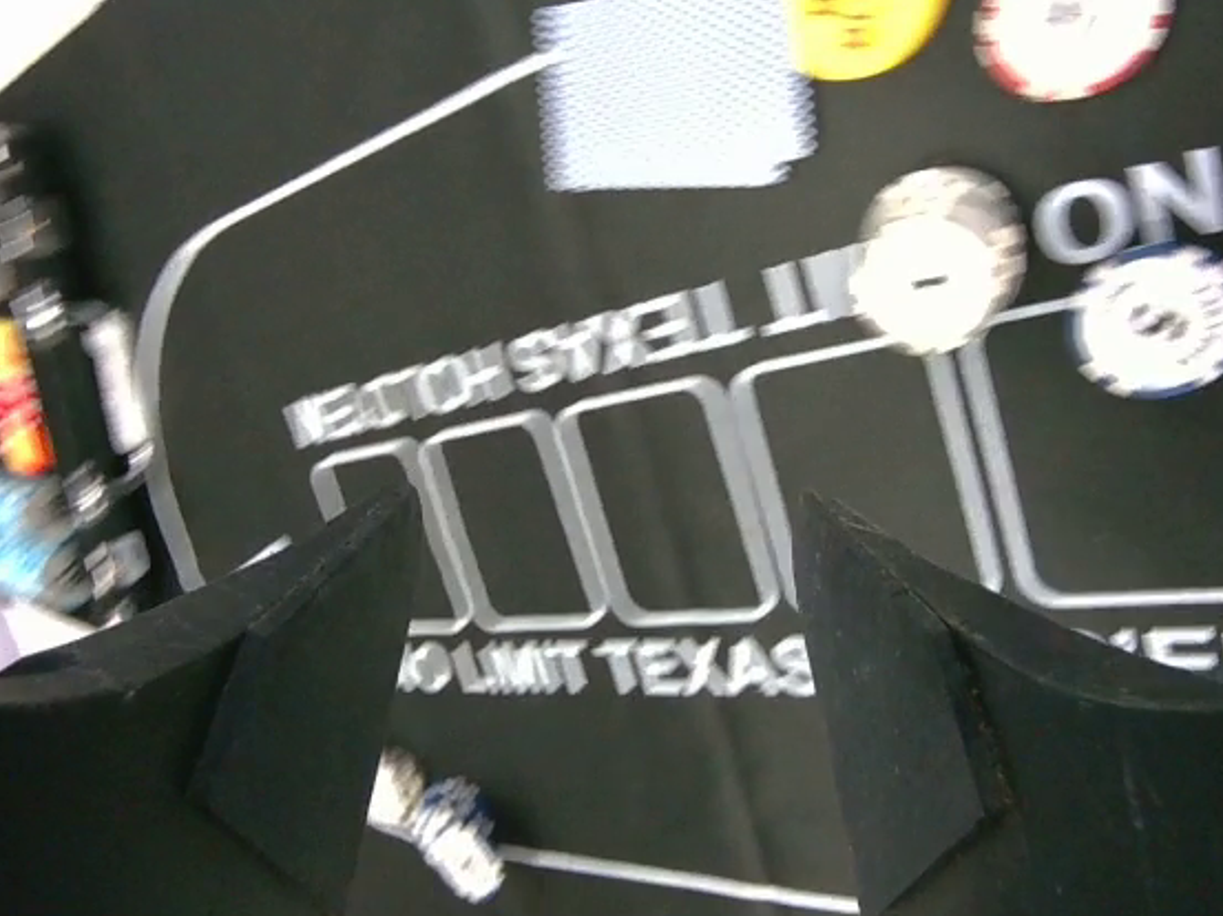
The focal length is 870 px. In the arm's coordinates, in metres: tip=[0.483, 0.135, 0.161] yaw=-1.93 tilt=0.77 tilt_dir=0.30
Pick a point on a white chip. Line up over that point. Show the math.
White chip: at (1162, 321)
Spot straight below the gripper: (863, 337)
Gap right in the image ≈ 0.081 m
Gap up in the image ≈ 0.017 m
Image right, in the arm's axes = (cos(yaw), sin(yaw)) = (cos(-1.93), sin(-1.93)) = (-0.352, -0.936)
Image up, in the arm's axes = (-sin(yaw), cos(yaw)) = (0.936, -0.352)
Move = gap right × image right + gap up × image up = 0.081 × (-0.352, -0.936) + 0.017 × (0.936, -0.352) = (-0.013, -0.082) m
Goal = tip + move = (0.483, 0.135) + (-0.013, -0.082) = (0.470, 0.053) m
Distance to move = √((-0.013)² + (-0.082)²) = 0.083 m
Lined up before the move (within 0.02 m)? 0.083 ≥ 0.02, so no
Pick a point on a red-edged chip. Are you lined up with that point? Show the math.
Red-edged chip: at (1073, 18)
Spot straight below the gripper: (863, 337)
Gap right in the image ≈ 0.050 m
Gap up in the image ≈ 0.092 m
Image right, in the arm's axes = (cos(yaw), sin(yaw)) = (cos(-1.93), sin(-1.93)) = (-0.352, -0.936)
Image up, in the arm's axes = (-sin(yaw), cos(yaw)) = (0.936, -0.352)
Move = gap right × image right + gap up × image up = 0.050 × (-0.352, -0.936) + 0.092 × (0.936, -0.352) = (0.069, -0.079) m
Goal = tip + move = (0.483, 0.135) + (0.069, -0.079) = (0.552, 0.056) m
Distance to move = √(0.069² + (-0.079)²) = 0.105 m
Lined up (within 0.02 m)? 0.105 ≥ 0.02, so no
